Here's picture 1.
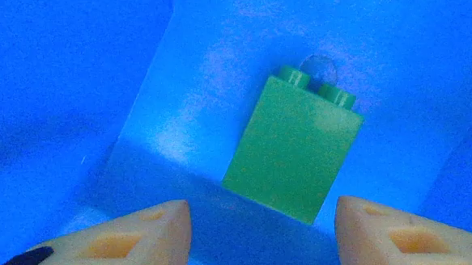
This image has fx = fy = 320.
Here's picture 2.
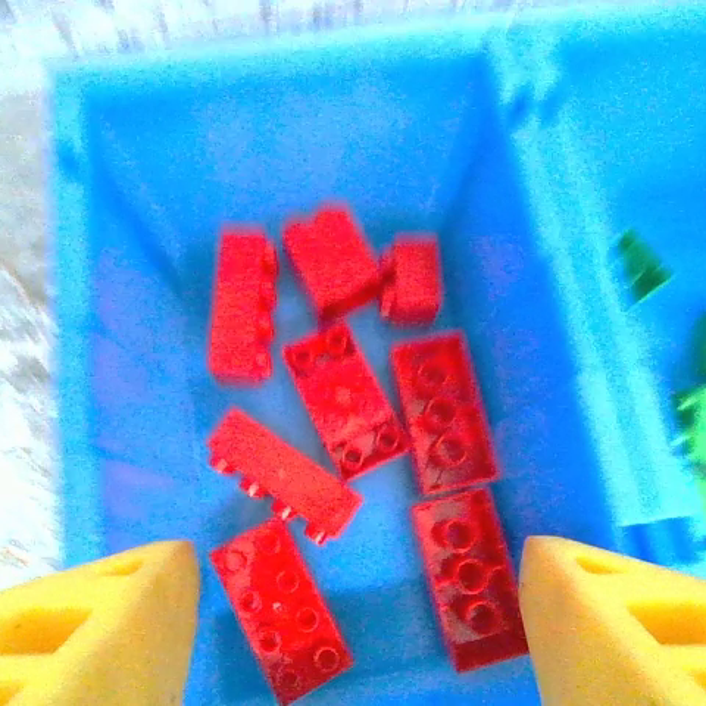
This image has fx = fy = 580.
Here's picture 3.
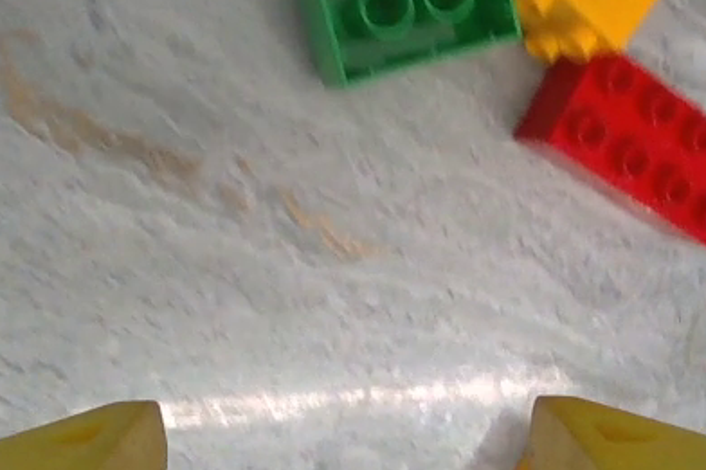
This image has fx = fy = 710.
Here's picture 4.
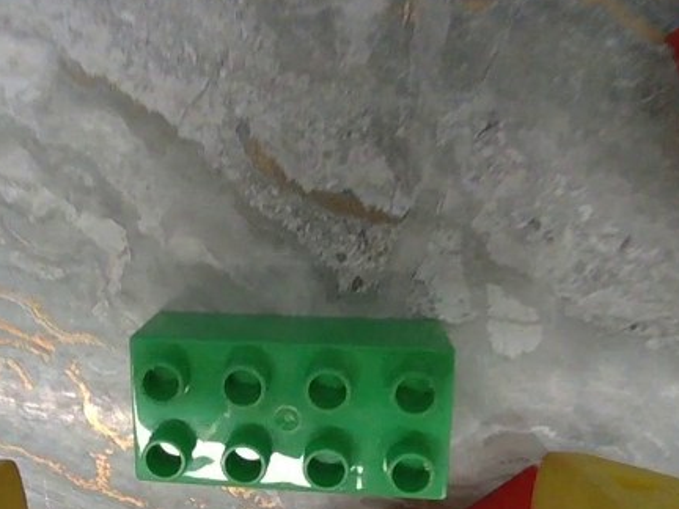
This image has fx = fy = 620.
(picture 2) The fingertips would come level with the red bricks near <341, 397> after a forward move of 5.8 inches.
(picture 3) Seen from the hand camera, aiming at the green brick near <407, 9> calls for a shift up.
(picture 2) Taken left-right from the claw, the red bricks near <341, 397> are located 0.2 inches to the left.
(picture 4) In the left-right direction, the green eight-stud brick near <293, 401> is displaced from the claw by 0.1 inches to the right.
